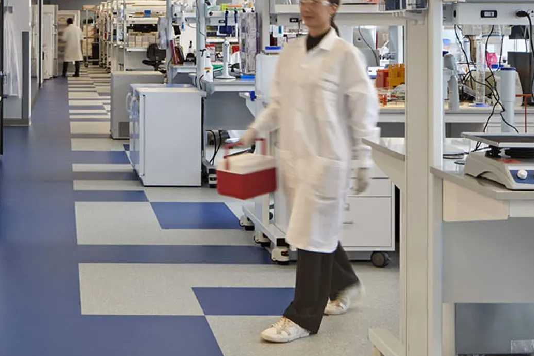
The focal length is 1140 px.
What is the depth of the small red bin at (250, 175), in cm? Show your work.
Edges: (216, 175), (277, 175)
True span ≈ 25.6 cm
Span in the image = 277 − 216 = 61 px
Distance from the camera = focal length × true span / span in the image = 1140 × 25.6 / 61 = 478.4 cm
